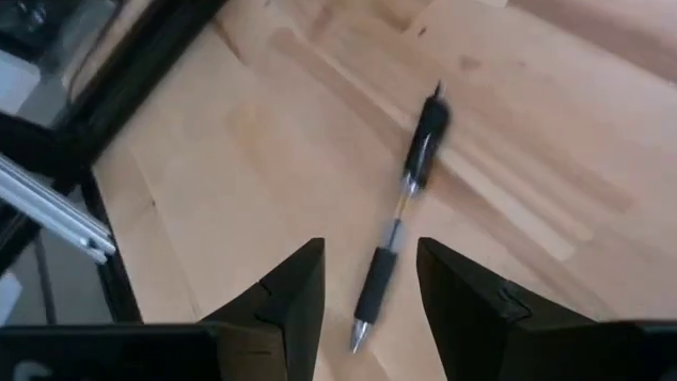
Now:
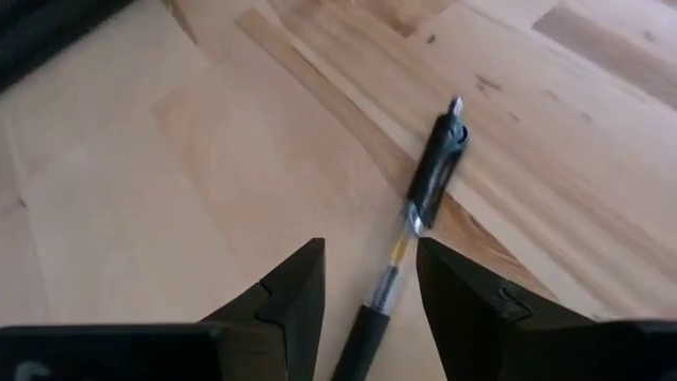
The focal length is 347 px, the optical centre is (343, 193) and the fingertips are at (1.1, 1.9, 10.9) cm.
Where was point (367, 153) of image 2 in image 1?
[377, 135]
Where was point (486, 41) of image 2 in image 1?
[468, 23]
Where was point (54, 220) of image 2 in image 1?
[175, 213]
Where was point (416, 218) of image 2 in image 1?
[412, 182]
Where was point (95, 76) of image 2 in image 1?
[182, 100]
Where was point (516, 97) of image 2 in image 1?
[492, 70]
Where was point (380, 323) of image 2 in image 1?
[390, 260]
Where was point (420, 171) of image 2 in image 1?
[412, 145]
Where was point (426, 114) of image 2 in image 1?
[420, 96]
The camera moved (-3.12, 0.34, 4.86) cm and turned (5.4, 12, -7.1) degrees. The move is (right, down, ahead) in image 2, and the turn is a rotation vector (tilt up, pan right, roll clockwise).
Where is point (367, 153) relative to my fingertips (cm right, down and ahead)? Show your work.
Same point in image 1: (377, 135)
Lens distortion: small
Corrected for the turn = (377, 135) rotated by (-5.4, -12, 7.1) degrees = (309, 168)
Shift in x = 309 − 367 = -58 px
Pixels from centre = 309 − 343 = -34 px
Depth = (focal length × move right − pixels from centre × move ahead) / shift = (347 × (-3.12) − (-34) × 4.86) / (-58) = (-1082.64 − (-165.24)) / (-58) = -917.4 / (-58) = 15.8 cm
Right of the camera = (x − centre x) × depth / focal length = (367 − 343) × 15.8 / 347 = 1.1 cm
Down from the camera = (y − centre y) × depth / focal length = (153 − 193) × 15.8 / 347 = -1.8 cm
Offset = (right, down, depth) − fingertips = (1.1, -1.8, 15.8) − (1.1, 1.9, 10.9) = (0.0, -3.7, 4.9) cm
If I closed now, would that point be between the fingertips? no
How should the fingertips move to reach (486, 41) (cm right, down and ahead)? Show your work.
Same point in image 1: (468, 23)
Lens distortion: small
Corrected for the turn = (468, 23) rotated by (-5.4, -12, 7.1) degrees = (404, 80)
Shift in x = 404 − 486 = -82 px
Pixels from centre = 404 − 343 = 61 px
Depth = (focal length × move right − pixels from centre × move ahead) / shift = (347 × (-3.12) − 61 × 4.86) / (-82) = (-1082.64 − 296.46) / (-82) = -1379.1 / (-82) = 16.8 cm
Right of the camera ≈ 7.0 cm
Down from the camera ≈ -7.5 cm
Offset = (right, down, depth) − fingertips = (7.0, -7.5, 16.8) − (1.1, 1.9, 10.9) = (5.9, -9.4, 5.9) cm
If I closed now, would that point be between the fingertips? no
